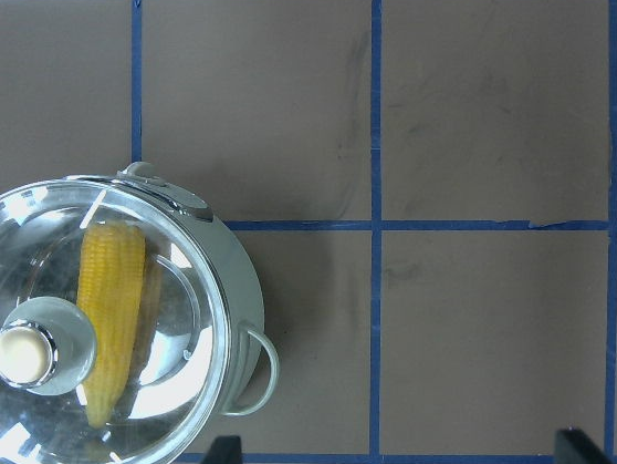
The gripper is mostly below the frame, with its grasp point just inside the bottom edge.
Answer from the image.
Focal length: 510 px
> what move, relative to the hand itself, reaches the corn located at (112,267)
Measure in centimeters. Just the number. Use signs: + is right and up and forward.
(-21.1, 2.3, 25.9)
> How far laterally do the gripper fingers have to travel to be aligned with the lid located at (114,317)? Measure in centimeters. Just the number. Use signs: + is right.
-20.7
